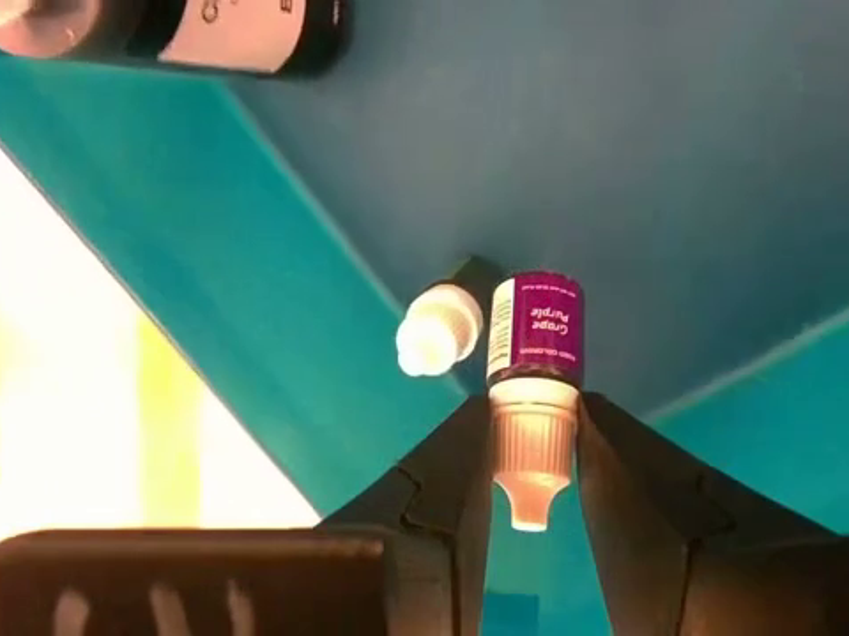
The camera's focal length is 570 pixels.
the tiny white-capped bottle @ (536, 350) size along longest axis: 4.6 cm
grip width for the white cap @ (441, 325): 1.6 cm
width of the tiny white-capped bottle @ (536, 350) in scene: 1.5 cm
